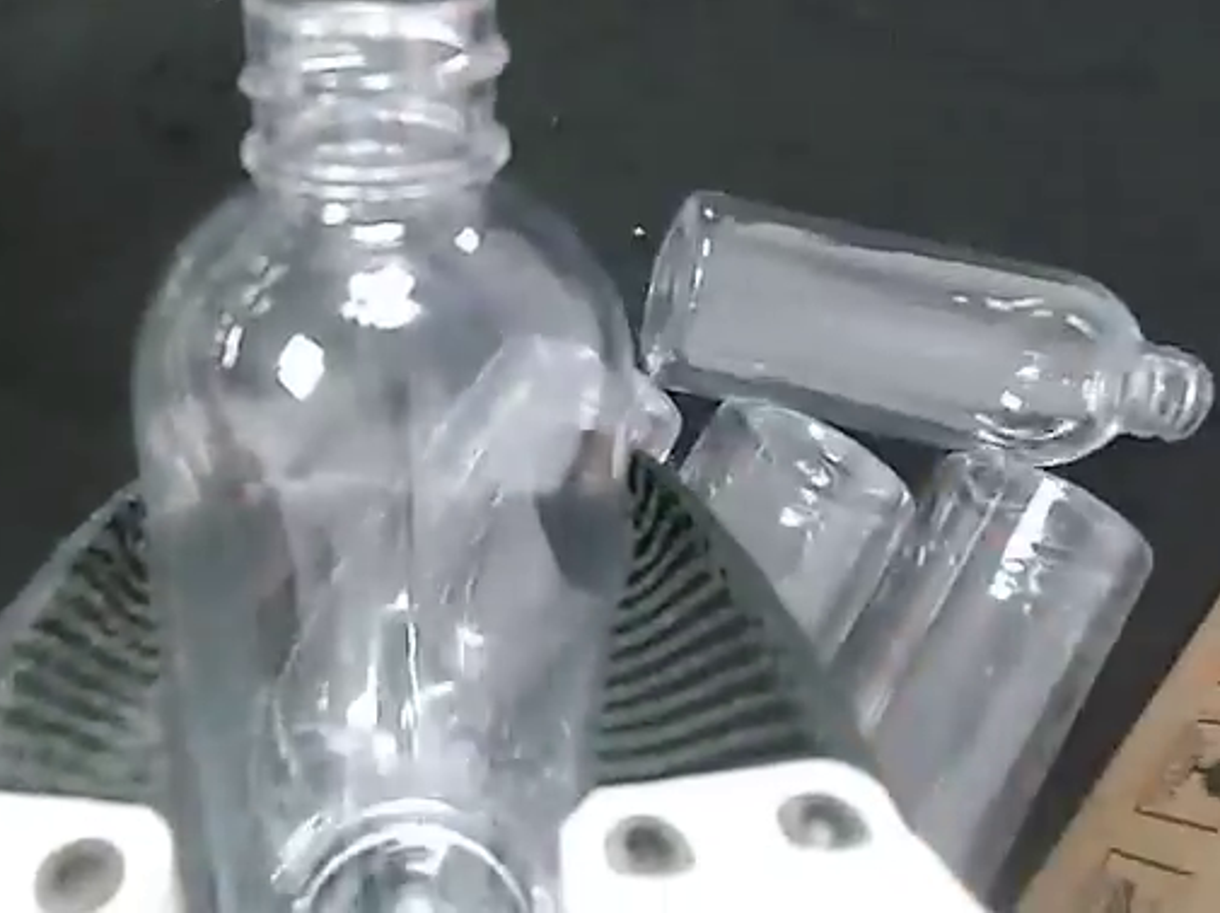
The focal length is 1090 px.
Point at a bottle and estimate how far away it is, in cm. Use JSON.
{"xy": [895, 334], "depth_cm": 21.5}
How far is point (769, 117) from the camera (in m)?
0.254
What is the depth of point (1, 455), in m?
0.228
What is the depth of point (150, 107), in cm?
24.8
